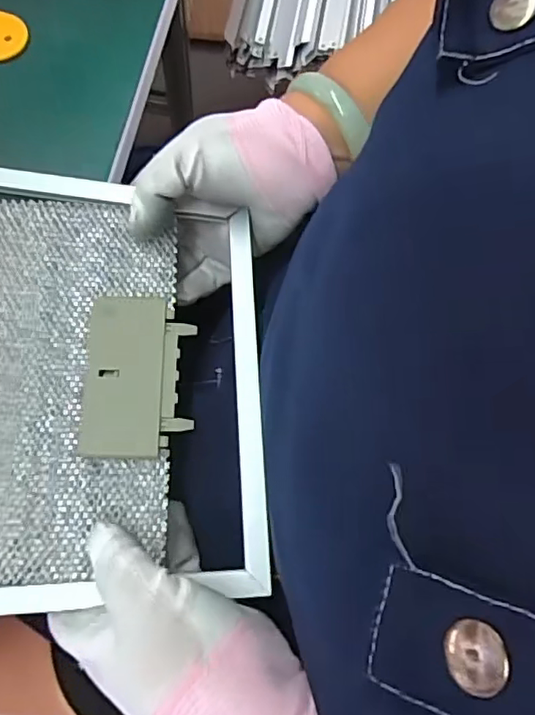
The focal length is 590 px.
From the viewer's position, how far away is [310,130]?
0.989ft

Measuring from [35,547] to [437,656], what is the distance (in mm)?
214

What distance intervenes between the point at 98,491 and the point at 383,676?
19.5cm

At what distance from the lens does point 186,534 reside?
327mm

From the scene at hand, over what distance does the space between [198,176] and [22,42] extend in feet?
0.577

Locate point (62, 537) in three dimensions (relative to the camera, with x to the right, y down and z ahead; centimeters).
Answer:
(-10.1, 8.6, 29.4)

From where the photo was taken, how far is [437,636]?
142 millimetres

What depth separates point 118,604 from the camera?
0.249m

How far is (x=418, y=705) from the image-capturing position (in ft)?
0.462

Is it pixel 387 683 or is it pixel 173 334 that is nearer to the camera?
pixel 387 683

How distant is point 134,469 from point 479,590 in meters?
0.203

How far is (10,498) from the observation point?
0.972 ft

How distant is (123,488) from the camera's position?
0.995ft

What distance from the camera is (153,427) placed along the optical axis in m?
0.309

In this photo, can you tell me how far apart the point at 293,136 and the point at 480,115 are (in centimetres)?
14.4

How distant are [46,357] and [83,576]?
11.2cm

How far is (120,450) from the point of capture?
305 millimetres

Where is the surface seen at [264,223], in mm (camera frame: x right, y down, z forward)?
(-2, -77, 329)

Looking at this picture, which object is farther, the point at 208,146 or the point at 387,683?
the point at 208,146

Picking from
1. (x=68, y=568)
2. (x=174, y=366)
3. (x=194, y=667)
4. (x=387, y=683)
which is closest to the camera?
(x=387, y=683)

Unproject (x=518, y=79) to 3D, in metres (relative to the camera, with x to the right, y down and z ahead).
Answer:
(0.073, -0.081, 0.167)

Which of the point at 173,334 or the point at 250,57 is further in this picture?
the point at 250,57

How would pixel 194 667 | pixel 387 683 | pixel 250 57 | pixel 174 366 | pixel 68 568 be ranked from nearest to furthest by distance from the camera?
pixel 387 683
pixel 194 667
pixel 68 568
pixel 174 366
pixel 250 57
